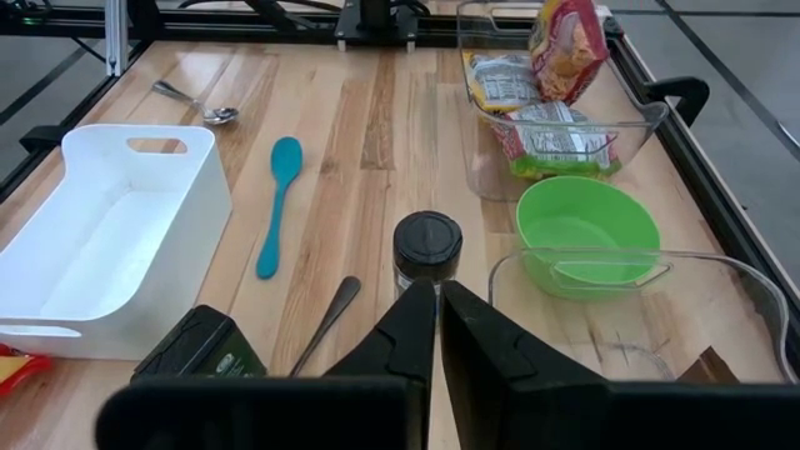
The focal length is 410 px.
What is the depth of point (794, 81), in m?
2.307
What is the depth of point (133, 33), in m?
0.629
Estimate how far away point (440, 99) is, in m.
0.548
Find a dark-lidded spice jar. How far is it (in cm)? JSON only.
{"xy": [426, 244], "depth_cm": 25.4}
